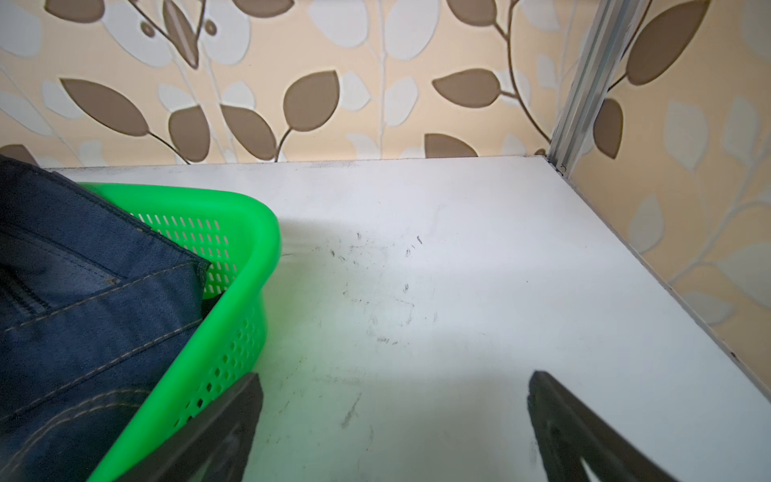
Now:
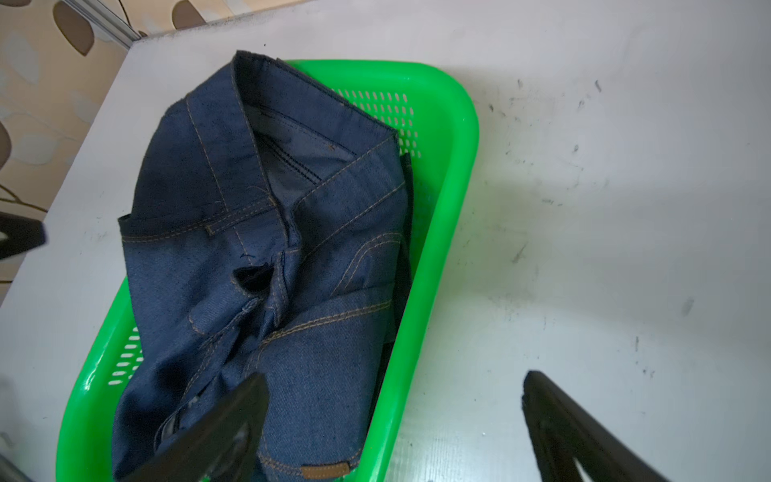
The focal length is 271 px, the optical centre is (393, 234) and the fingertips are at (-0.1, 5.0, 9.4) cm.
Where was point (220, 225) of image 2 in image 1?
out of view
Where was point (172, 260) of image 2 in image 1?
out of view
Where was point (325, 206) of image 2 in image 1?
[29, 355]
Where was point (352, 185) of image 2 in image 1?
[100, 322]
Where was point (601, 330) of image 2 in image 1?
out of view
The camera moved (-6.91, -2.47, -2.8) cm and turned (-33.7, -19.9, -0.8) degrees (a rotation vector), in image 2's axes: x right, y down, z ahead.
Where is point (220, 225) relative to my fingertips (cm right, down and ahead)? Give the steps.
In image 1: out of view, so can't triangulate
Depth by eye ~ 24.8 cm
Right of the camera ~ -16.0 cm
Down from the camera ~ -0.7 cm
From the fingertips = (right, down, depth) - fingertips = (-16.0, -0.7, 24.8) - (-0.1, 5.0, 9.4) = (-15.9, -5.7, 15.4) cm
If I closed now, would that point be between the fingertips? no
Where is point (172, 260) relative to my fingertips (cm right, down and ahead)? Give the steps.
In image 1: out of view, so can't triangulate
Depth by eye ~ 23.4 cm
Right of the camera ~ -19.3 cm
Down from the camera ~ 2.2 cm
From the fingertips = (right, down, depth) - fingertips = (-19.3, 2.2, 23.4) - (-0.1, 5.0, 9.4) = (-19.2, -2.8, 14.0) cm
If I closed now, would that point be between the fingertips? no
